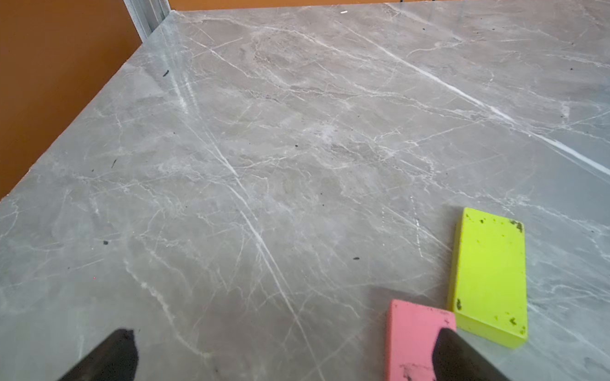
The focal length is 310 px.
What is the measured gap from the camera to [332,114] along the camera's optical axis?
0.875 feet

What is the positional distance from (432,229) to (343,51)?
8.34 inches

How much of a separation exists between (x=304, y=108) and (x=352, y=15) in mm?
180

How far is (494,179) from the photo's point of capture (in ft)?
0.709

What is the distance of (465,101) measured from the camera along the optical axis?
266 millimetres

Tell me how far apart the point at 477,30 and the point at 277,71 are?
0.216 metres

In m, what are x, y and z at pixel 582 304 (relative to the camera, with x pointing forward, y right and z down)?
(0.168, 0.138, 0.052)

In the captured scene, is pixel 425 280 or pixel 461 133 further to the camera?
pixel 461 133

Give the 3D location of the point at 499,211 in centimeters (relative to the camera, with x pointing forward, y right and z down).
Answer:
(20.2, 11.9, 1.2)

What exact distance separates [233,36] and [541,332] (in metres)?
0.377

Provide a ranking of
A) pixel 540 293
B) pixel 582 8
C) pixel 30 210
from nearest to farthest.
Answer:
pixel 540 293, pixel 30 210, pixel 582 8

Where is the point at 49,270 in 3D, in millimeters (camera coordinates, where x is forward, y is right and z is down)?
(194, -167, 49)

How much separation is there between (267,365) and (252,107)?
199 mm

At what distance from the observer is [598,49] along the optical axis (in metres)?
0.295

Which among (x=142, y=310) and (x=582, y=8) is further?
(x=582, y=8)

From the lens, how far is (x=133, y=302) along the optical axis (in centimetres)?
17.9

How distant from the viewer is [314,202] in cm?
21.4

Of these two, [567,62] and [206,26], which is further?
[206,26]

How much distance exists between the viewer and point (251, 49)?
13.60 inches

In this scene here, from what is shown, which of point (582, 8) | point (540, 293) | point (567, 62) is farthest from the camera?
point (582, 8)

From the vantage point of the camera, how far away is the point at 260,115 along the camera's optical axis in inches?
10.73

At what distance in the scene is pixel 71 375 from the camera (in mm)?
72

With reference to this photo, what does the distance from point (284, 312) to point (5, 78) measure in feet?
0.973
